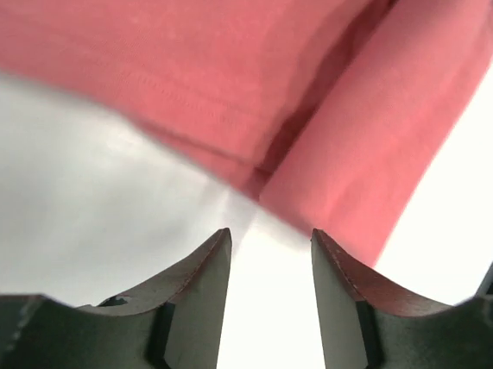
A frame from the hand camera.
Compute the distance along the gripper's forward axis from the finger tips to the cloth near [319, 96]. 73 mm
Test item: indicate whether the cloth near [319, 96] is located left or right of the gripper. right
